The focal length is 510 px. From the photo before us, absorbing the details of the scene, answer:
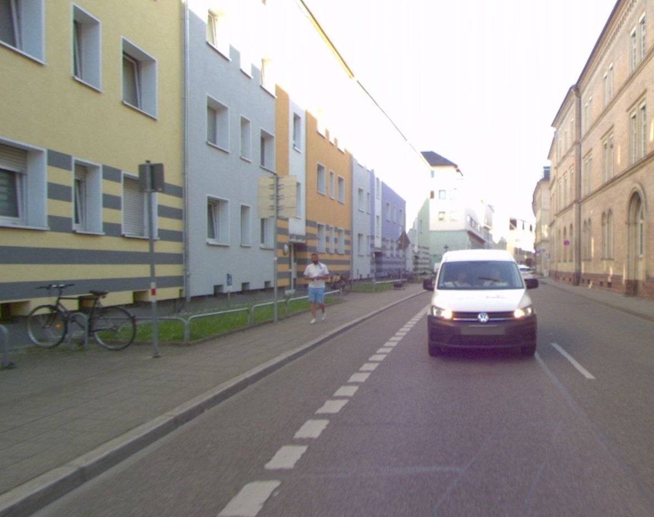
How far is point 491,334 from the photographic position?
7194 millimetres

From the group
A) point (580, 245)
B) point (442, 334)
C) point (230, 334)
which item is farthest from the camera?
point (580, 245)

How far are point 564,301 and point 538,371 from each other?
50.3ft

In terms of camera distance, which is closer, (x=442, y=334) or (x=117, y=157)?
(x=442, y=334)

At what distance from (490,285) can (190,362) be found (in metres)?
5.46

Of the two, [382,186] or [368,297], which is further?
[382,186]

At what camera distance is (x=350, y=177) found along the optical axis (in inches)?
1151

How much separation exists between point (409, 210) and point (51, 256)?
37325mm

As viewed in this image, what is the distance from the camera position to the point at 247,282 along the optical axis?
1731 centimetres

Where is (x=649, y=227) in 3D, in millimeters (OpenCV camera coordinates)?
(13249, -1277, 18287)

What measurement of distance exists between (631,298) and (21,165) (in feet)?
69.3

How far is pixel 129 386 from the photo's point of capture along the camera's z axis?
23.6 feet

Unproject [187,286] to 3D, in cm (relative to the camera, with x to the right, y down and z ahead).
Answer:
(-324, 73, 1385)

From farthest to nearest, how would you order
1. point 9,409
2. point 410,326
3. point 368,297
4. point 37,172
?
point 368,297, point 410,326, point 37,172, point 9,409

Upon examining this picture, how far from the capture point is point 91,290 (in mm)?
10872

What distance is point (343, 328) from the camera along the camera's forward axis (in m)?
12.5

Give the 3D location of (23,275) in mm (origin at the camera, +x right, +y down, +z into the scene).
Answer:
(-4602, 300, 9453)

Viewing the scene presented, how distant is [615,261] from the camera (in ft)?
76.9

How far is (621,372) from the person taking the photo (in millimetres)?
6782

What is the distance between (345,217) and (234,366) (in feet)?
67.0

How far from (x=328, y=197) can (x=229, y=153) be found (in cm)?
943

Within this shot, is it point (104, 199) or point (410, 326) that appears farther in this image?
point (410, 326)

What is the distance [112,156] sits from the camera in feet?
37.8
